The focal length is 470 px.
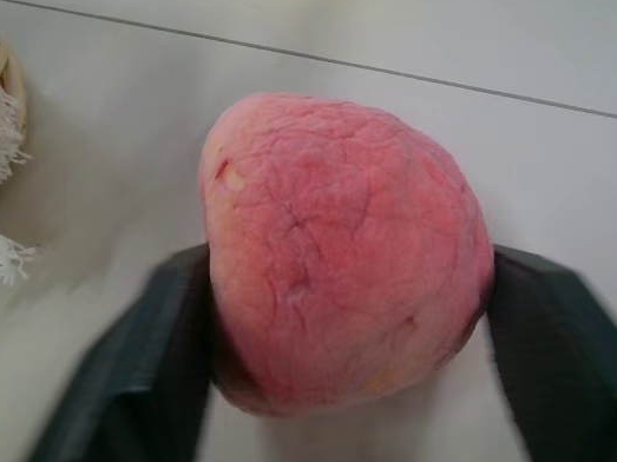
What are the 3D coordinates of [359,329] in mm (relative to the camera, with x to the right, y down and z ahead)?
(8, 15, 69)

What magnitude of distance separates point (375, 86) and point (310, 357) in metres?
0.129

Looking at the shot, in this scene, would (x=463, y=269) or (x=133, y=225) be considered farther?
(x=133, y=225)

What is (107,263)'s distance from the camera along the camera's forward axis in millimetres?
130

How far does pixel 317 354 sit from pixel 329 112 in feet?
0.142

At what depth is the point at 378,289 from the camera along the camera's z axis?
0.070m

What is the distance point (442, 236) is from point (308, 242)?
24 mm

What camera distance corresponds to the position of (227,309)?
0.238 feet

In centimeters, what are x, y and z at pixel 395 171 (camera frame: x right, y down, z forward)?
(1.4, -1.0, 7.8)

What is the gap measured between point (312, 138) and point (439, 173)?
2.3 centimetres

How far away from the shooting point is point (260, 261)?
0.070 metres

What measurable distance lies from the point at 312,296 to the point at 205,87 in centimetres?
13.0

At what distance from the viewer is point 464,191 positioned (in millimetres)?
85

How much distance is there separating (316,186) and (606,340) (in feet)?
0.155

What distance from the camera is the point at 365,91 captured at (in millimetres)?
172

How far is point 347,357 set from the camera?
0.229 feet

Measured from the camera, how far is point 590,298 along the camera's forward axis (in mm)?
70

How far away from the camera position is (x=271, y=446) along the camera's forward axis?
0.322 feet

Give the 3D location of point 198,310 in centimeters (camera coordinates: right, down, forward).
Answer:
(-1.7, 1.3, 7.3)

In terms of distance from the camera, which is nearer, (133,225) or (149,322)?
(149,322)

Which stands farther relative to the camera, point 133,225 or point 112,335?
point 133,225
